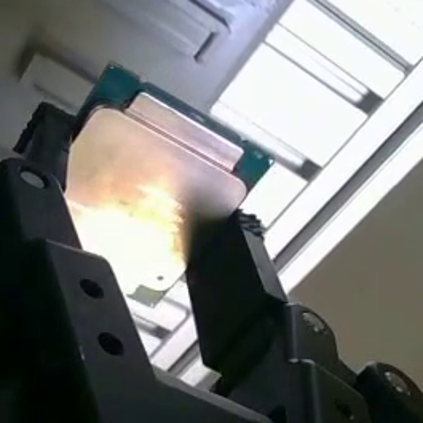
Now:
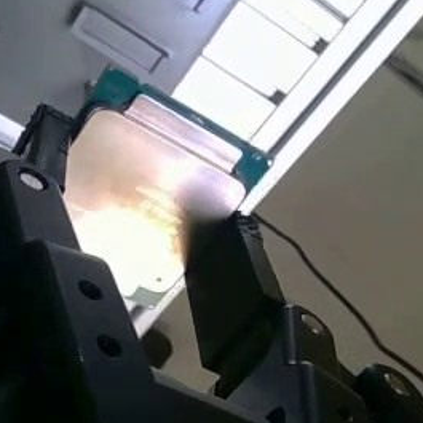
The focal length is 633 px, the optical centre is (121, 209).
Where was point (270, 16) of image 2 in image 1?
[304, 64]
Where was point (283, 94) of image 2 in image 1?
[317, 167]
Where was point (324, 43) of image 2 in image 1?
[377, 99]
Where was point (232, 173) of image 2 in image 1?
moved
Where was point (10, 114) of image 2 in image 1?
out of view
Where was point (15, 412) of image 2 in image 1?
on the gripper
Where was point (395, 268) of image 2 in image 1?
[411, 297]
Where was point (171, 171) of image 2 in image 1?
moved
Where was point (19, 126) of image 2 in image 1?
out of view
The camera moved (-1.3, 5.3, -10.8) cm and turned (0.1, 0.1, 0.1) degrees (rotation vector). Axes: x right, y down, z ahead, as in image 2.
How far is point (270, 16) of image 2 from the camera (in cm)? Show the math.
Match in image 1: (304, 64)
Lens distortion: small
Corrected for the turn = (304, 64) rotated by (-0.1, -0.1, -0.1) degrees = (302, 65)
Shift in y = 65 − 16 = 49 px
Pixels from centre = 65 − 209 = -144 px
Depth = (focal length × move down − pixels from centre × move ahead) / shift = (633 × 5.3 − (-144) × (-10.8)) / 49 = (3354.9 − 1555.2) / 49 = 1799.7 / 49 = 36.7 cm
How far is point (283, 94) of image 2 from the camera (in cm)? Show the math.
Match in image 1: (317, 167)
Lens distortion: small
Corrected for the turn = (317, 167) rotated by (-0.1, -0.1, -0.1) degrees = (316, 168)
Shift in y = 168 − 94 = 74 px
Pixels from centre = 168 − 209 = -41 px
Depth = (focal length × move down − pixels from centre × move ahead) / shift = (633 × 5.3 − (-41) × (-10.8)) / 74 = (3354.9 − 442.8) / 74 = 2912.1 / 74 = 39.4 cm
